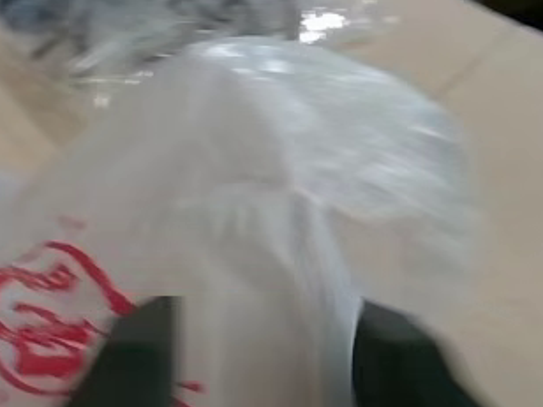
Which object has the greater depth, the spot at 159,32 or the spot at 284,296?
the spot at 159,32
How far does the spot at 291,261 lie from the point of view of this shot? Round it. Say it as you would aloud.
eleven centimetres
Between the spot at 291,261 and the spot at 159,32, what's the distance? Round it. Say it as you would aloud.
thirty centimetres
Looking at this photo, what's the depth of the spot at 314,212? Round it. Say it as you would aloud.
eleven centimetres
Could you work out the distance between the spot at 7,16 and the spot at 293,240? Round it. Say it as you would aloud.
thirty-three centimetres
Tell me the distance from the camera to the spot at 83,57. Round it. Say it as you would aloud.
thirty-six centimetres
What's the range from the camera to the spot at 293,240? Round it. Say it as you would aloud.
eleven centimetres
